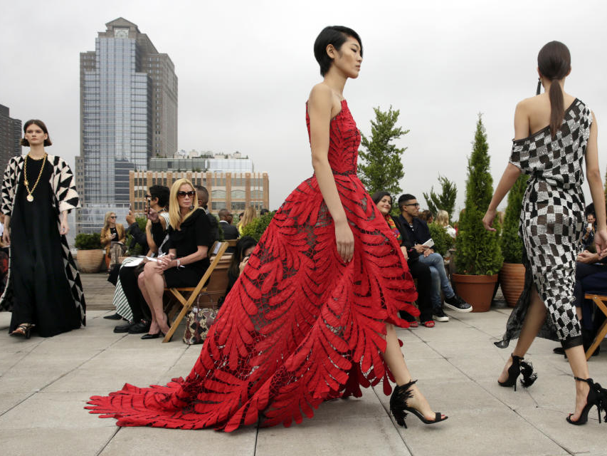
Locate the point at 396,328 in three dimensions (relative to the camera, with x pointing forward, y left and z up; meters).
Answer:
(5.91, -1.12, -1.21)

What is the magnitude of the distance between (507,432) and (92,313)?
6.04 metres

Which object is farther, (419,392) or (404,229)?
(404,229)

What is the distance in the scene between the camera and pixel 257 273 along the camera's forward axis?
8.52 ft

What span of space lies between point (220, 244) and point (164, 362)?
1.46m

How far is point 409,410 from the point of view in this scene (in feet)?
7.94

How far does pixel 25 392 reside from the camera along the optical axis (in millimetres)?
3238

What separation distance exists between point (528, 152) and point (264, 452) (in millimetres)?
2123

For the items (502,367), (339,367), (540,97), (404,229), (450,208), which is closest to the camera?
(339,367)

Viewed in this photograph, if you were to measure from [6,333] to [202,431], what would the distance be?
4.04 meters

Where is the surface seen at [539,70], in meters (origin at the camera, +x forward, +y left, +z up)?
(2.84, -1.37, 0.91)

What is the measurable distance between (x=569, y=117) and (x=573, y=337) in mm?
1198

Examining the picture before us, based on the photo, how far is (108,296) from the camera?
890 cm

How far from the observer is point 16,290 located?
17.0 ft

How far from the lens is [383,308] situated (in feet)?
7.88

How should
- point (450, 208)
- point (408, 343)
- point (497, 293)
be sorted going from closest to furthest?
point (408, 343)
point (497, 293)
point (450, 208)

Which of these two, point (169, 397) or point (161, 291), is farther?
point (161, 291)

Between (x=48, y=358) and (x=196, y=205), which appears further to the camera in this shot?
(x=196, y=205)

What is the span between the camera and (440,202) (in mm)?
26851

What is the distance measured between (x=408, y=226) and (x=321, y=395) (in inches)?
170

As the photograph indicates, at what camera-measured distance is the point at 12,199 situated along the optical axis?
5420mm

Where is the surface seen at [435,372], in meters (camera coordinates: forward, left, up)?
(3.65, -0.98, -1.07)

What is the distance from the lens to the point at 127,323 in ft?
18.9
